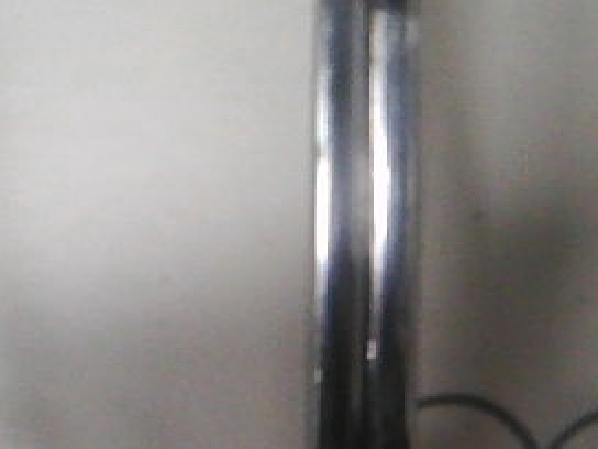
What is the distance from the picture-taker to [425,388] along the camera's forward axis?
0.423 ft

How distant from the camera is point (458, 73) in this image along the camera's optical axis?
12.1 cm

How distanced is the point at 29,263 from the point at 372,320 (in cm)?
4.2

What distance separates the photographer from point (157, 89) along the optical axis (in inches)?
4.90

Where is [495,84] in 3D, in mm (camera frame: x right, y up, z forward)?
(22, 15, 121)

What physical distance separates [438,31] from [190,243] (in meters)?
0.037

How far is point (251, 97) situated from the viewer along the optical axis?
4.87 inches

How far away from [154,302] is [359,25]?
4.1 cm

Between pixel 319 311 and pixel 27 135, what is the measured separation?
0.129 feet

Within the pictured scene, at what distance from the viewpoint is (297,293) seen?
128 millimetres

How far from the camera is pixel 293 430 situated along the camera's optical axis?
0.132 m

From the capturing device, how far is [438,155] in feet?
0.403

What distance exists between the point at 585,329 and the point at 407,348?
2.1 cm

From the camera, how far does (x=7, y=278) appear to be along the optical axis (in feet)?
0.431

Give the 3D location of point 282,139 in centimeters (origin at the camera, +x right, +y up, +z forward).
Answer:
(-0.2, 1.0, 12.4)

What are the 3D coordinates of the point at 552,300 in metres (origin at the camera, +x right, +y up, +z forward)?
(0.030, -0.009, 0.125)

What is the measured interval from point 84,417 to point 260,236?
1.27 inches

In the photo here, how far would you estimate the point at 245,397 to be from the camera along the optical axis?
13.2 centimetres
